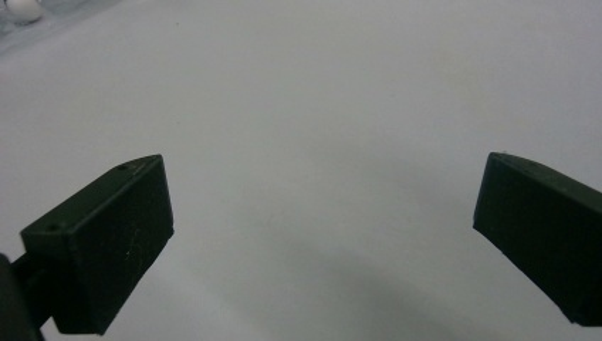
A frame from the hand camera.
1. depth of pixel (85, 16)
Tell me briefly.
I'd say 328 millimetres.
2. How far is pixel (101, 226) from where the picture was taken? Tell me briefly.
That's 61 millimetres.
3. Could you estimate how far pixel (308, 138) is from the camera? Tell me briefly.
Pixel (308, 138) sits about 194 millimetres away.
4. Estimate, in the real 3D scene, the distance from pixel (237, 43) to pixel (166, 223). Tell me briefly.
That's roughly 224 millimetres.
5. For this image, determine the depth of pixel (364, 239). Tell me briefly.
It's about 151 millimetres away.
6. Camera distance of pixel (168, 95)? Tell me briefly.
Looks like 231 millimetres.
7. Work out how far pixel (237, 43) is from the camera's viewpoint. Tell me briefly.
Approximately 269 millimetres.
8. Pixel (168, 95) to pixel (85, 16), how far? Tell me briefly.
Roughly 196 millimetres.
